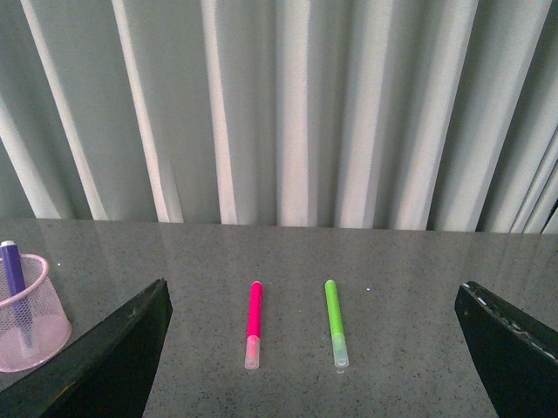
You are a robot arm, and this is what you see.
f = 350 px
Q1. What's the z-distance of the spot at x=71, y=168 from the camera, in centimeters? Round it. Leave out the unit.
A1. 66

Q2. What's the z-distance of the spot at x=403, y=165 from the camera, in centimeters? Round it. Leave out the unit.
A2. 61

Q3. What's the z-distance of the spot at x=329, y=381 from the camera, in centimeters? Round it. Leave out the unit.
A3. 37

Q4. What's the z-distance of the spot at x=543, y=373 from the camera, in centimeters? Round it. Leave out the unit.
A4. 7

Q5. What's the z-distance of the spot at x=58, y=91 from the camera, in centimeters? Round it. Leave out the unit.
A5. 53

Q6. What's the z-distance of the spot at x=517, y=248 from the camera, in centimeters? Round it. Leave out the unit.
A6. 59

